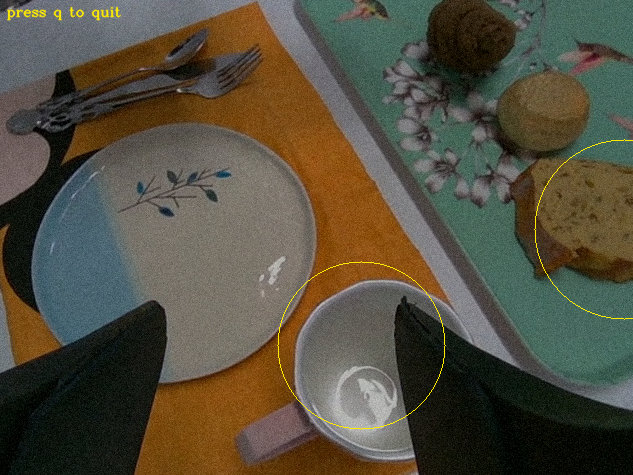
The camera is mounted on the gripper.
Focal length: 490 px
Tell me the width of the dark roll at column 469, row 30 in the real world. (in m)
0.069 meters
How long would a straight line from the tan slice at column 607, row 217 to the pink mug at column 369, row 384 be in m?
0.205 meters
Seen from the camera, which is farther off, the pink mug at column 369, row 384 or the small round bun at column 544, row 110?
the small round bun
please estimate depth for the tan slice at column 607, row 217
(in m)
0.340 meters
